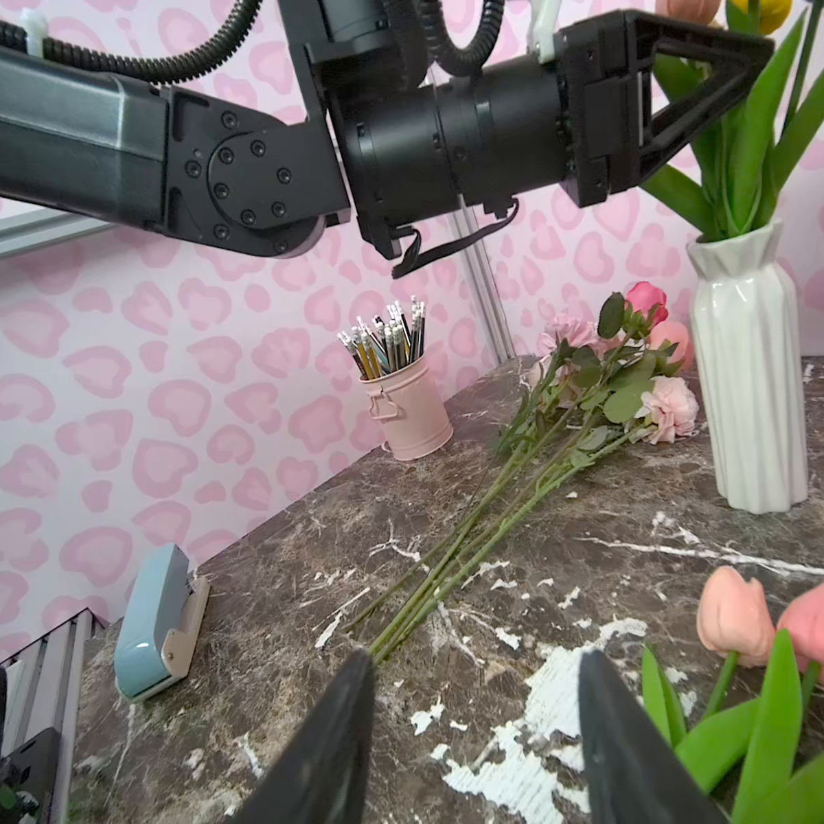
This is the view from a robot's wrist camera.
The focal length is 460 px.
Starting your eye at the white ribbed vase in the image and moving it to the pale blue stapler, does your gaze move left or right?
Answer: left
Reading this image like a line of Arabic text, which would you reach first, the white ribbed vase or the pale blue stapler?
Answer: the white ribbed vase
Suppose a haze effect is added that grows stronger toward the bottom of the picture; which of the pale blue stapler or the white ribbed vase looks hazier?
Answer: the pale blue stapler
